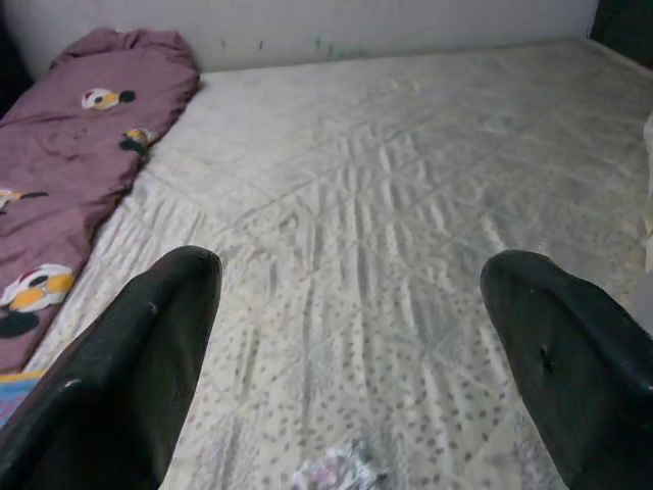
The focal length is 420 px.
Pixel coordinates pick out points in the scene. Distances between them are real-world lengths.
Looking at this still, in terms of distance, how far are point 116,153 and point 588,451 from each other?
0.95 m

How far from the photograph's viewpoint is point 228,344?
0.50m

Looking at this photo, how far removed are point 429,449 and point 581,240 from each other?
15.26 inches

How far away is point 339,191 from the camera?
737 millimetres

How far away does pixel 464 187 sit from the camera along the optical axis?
2.338 ft

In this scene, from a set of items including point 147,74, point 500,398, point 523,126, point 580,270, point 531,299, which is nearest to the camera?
point 531,299

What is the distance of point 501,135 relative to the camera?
84.6cm

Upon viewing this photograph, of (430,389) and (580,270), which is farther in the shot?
(580,270)

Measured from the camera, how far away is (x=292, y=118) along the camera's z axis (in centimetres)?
98.8

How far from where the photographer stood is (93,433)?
0.188ft

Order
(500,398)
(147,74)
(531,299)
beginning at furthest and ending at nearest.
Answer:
1. (147,74)
2. (500,398)
3. (531,299)

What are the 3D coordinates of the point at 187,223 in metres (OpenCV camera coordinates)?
(-0.240, -0.039, 0.706)

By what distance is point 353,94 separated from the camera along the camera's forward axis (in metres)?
1.07

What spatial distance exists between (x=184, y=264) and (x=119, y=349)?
1.08 inches

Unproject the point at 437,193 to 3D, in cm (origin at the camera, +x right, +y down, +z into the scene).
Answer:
(18.4, -8.9, 70.6)

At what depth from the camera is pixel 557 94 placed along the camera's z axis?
0.97 m

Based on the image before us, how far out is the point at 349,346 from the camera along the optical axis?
1.584 ft

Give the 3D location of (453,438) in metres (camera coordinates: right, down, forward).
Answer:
(0.118, 0.182, 0.393)

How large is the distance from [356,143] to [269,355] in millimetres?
528

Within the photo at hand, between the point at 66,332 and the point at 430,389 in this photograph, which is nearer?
the point at 430,389

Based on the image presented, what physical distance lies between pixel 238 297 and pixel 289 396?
0.555 ft

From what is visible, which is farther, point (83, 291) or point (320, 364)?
point (83, 291)

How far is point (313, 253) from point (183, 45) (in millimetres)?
981
